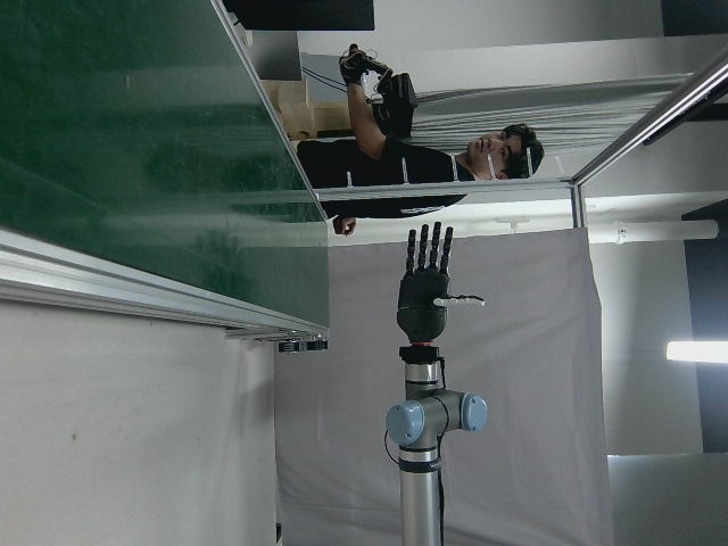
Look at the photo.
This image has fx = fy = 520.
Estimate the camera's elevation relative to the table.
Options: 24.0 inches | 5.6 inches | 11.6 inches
5.6 inches

